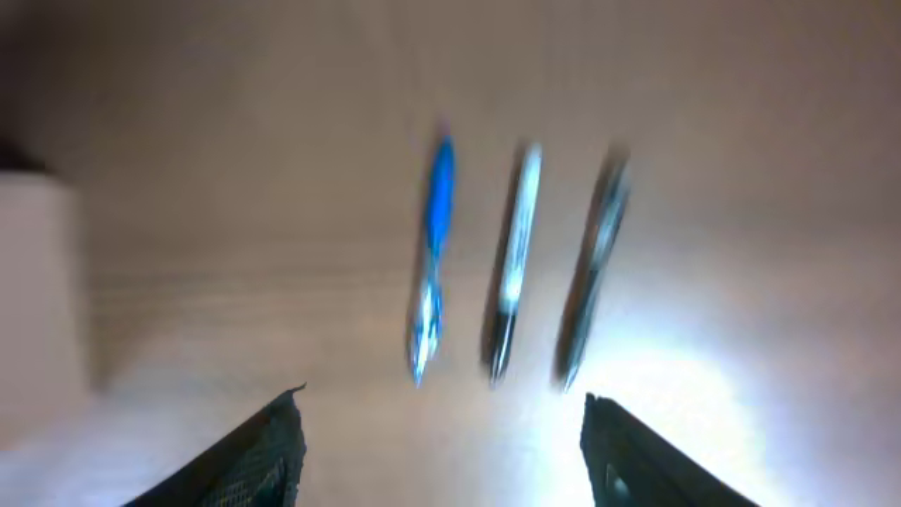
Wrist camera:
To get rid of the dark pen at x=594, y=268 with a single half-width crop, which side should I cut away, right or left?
Right.
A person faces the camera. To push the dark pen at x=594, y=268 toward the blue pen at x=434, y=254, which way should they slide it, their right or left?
Right.
